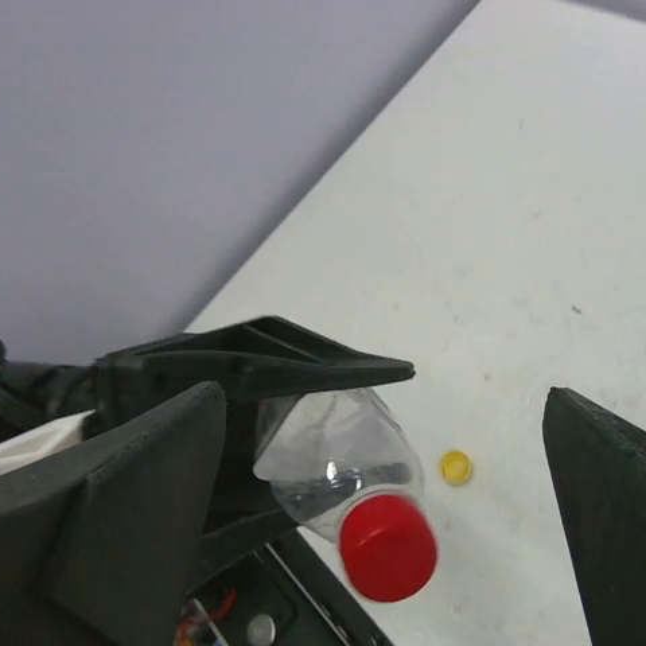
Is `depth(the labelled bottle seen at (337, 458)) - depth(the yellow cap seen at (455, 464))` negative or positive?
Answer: Negative.
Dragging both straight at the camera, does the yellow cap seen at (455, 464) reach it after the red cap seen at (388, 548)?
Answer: Yes.
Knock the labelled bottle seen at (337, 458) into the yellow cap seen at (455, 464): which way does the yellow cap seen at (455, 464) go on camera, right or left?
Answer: Right.
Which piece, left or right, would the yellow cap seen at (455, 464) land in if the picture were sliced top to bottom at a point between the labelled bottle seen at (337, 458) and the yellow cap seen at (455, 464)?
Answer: Right.
